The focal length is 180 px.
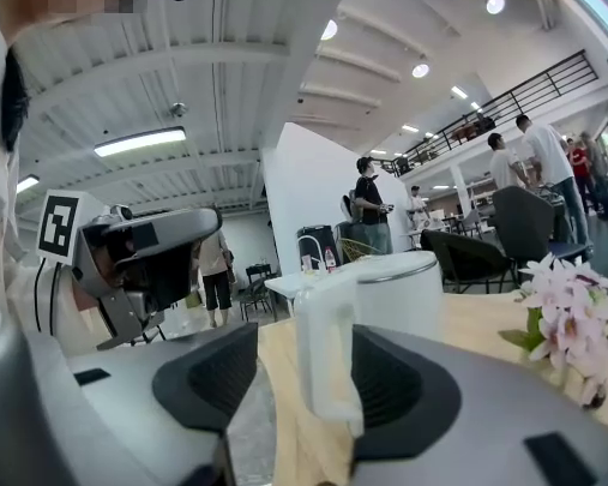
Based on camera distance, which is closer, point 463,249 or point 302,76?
point 463,249

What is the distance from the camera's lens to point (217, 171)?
307.8 centimetres

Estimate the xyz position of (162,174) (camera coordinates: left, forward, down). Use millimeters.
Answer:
(2539, 2604, -1213)

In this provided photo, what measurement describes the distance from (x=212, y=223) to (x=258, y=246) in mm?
4740

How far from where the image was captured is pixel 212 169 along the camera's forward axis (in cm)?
299.4

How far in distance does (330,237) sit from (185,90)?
8.891 ft

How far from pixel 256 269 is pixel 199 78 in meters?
3.16

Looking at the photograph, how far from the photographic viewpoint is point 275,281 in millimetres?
1605

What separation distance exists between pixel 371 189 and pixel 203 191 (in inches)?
143.06

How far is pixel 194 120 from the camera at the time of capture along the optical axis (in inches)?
68.62

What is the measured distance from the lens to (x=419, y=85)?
3683 mm

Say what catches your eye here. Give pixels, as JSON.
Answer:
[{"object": "handle", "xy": [325, 342]}]

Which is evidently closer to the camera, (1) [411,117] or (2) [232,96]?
(2) [232,96]

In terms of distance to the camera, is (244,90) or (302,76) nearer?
(302,76)

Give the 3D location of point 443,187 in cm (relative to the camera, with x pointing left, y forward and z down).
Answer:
(-444.5, 481.9, -171.5)

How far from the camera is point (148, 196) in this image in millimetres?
3139

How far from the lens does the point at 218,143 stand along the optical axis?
2.33 metres

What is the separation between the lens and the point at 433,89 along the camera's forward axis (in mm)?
3408
